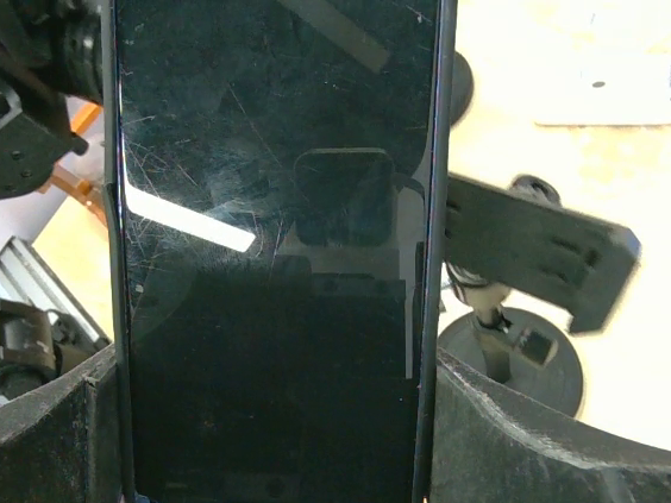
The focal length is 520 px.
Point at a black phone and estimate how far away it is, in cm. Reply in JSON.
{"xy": [278, 124], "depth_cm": 10.3}
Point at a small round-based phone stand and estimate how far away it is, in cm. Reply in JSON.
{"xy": [552, 383], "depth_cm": 38.0}
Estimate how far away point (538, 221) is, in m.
0.148
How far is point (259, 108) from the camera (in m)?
0.102
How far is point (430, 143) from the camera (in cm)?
10.3
